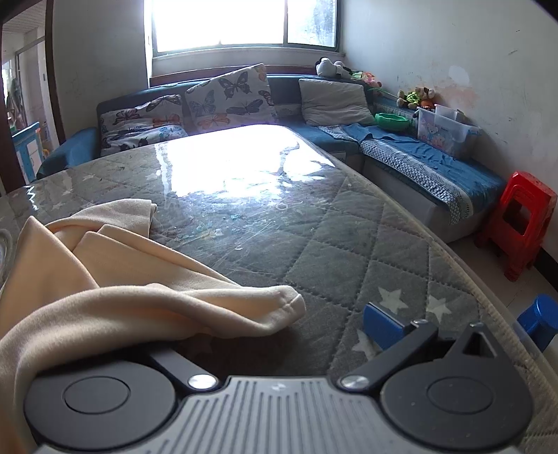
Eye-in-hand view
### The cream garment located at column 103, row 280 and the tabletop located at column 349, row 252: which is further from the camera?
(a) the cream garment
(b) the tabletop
(b) the tabletop

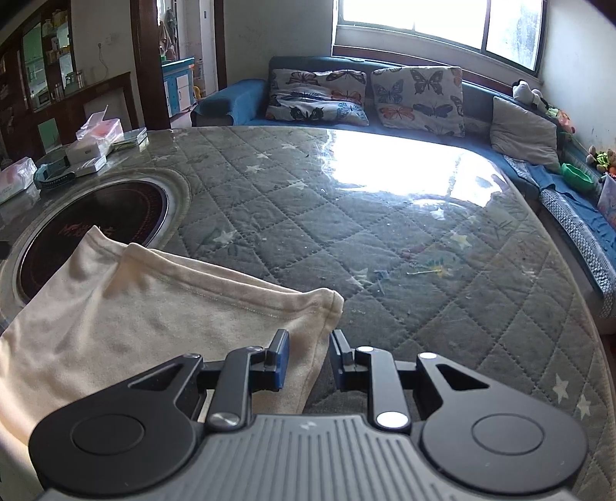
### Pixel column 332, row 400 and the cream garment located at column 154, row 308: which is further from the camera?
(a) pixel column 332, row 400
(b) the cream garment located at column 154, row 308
(b) the cream garment located at column 154, row 308

